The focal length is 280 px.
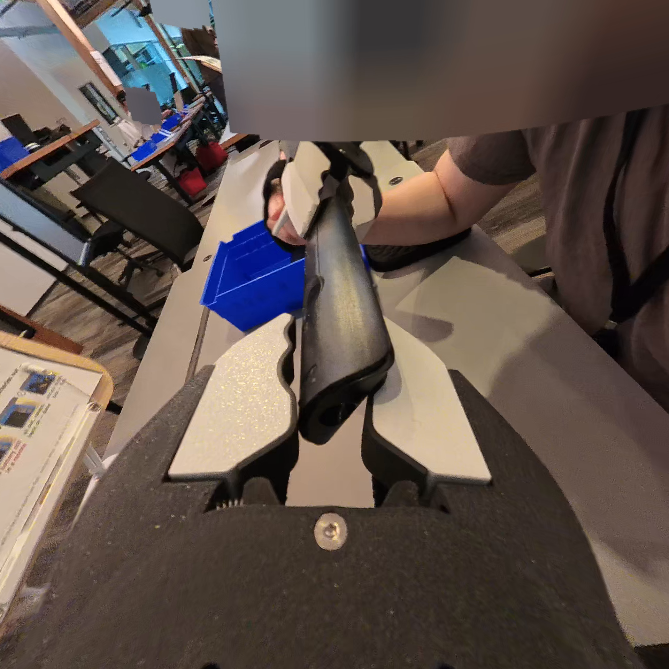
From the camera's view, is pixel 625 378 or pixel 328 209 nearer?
pixel 328 209

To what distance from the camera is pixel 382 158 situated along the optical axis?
850mm

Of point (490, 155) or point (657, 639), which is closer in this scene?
point (657, 639)

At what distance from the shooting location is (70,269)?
4.662 meters

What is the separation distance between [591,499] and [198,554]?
321mm

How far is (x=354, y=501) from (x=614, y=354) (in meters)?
0.323

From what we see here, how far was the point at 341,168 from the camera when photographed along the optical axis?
0.791 ft

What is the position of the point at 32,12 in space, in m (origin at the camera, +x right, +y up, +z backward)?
(-4.794, 5.115, -4.456)

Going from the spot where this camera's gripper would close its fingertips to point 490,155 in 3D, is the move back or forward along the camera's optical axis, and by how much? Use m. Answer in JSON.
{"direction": "forward", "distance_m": 0.189}

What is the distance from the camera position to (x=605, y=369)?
11.29 inches

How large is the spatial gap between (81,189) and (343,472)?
4.749ft

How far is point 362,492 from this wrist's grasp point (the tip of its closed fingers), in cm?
24.5

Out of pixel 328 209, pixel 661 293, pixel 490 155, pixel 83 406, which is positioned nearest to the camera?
pixel 328 209

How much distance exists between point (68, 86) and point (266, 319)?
24.579 ft

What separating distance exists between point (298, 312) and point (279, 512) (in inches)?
19.41

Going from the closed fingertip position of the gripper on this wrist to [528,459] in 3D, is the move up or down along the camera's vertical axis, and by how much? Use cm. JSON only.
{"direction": "down", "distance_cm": 3.7}

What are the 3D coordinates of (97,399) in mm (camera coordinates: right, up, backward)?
(-319, -87, -377)

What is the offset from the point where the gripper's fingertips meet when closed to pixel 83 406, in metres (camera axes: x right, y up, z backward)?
(-0.320, -0.100, -0.214)

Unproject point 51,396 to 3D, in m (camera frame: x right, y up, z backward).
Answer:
(-0.347, -0.076, -0.343)

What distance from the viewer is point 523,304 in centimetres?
36.3

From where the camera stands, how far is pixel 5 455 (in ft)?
0.957

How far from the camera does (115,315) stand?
6.022 ft

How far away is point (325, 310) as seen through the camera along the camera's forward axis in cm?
10.2

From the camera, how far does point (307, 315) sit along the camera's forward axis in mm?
112

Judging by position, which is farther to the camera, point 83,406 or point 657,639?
point 83,406

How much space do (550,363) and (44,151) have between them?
2.853 metres

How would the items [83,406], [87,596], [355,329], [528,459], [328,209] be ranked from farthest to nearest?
1. [83,406]
2. [328,209]
3. [355,329]
4. [528,459]
5. [87,596]
